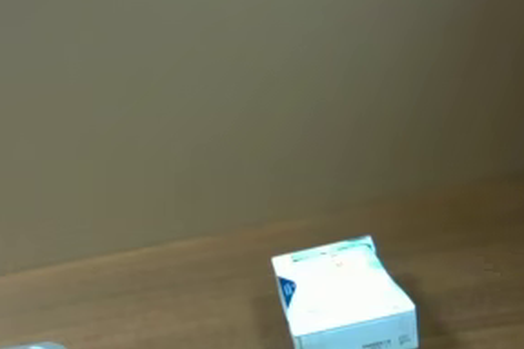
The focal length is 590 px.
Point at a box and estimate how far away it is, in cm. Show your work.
Position in the image: (348, 308)
Endpoints: (286, 316), (403, 289)
Size in the image = sqrt((403 - 286)^2 + (316 - 289)^2) = 120 px
Actual size: about 8.0 cm
Distance from the camera = focal length * actual size / size in the image = 590 * 8.0 / 120 = 39.3 cm
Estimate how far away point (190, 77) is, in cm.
56.2
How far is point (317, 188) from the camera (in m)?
0.616
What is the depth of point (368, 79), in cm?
56.9
